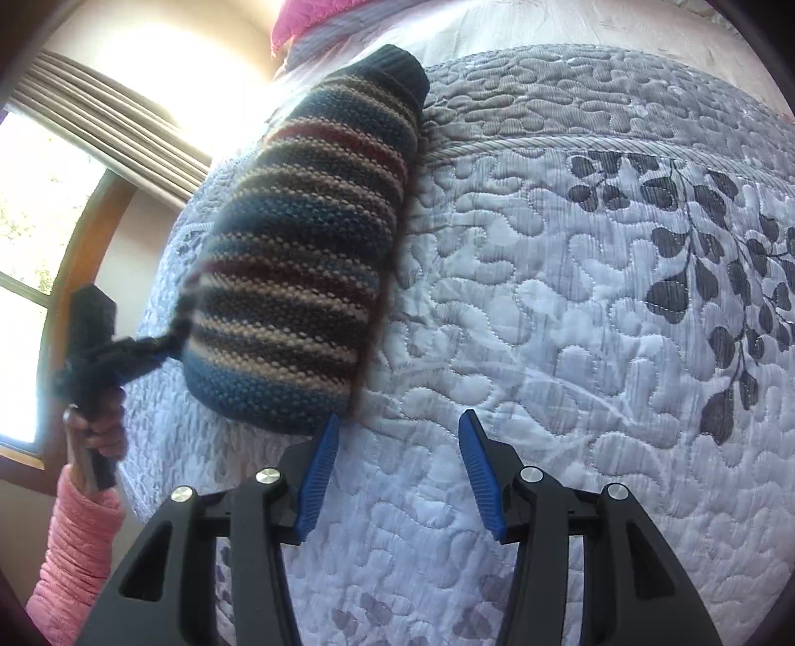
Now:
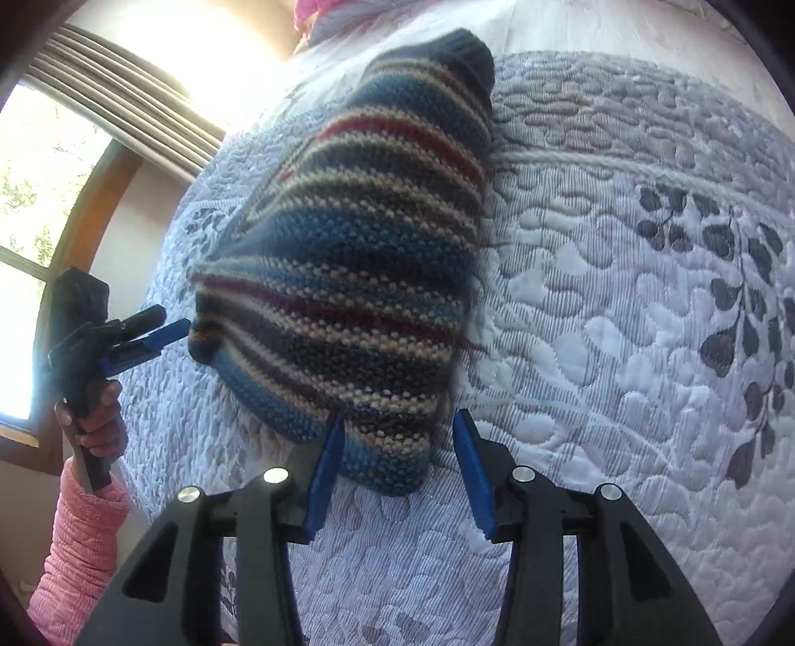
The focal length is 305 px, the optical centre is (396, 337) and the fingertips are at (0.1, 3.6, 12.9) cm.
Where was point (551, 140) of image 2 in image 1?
[487, 131]
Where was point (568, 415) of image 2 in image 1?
[504, 374]
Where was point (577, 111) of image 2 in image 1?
[512, 101]
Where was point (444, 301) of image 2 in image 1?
[365, 269]
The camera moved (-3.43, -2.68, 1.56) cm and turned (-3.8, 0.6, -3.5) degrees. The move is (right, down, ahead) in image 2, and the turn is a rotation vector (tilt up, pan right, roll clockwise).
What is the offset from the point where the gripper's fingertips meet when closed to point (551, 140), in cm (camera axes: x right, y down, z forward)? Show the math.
Match in image 1: (487, 131)
Lens distortion: too large to triangulate
Depth by eye ≈ 16.9 cm
Right of the camera ≈ 11.4 cm
Down from the camera ≈ -14.6 cm
Offset = (right, down, depth) - fingertips = (11.4, -14.6, 16.9) - (0.1, 3.6, 12.9) = (11.3, -18.2, 4.0) cm
Between the fingers? no
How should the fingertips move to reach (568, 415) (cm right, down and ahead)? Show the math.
Match in image 1: (504, 374)
Lens distortion: too large to triangulate
Depth by eye ≈ 13.1 cm
Right of the camera ≈ 8.6 cm
Down from the camera ≈ 3.9 cm
Offset = (right, down, depth) - fingertips = (8.6, 3.9, 13.1) - (0.1, 3.6, 12.9) = (8.5, 0.3, 0.2) cm
Between the fingers? no
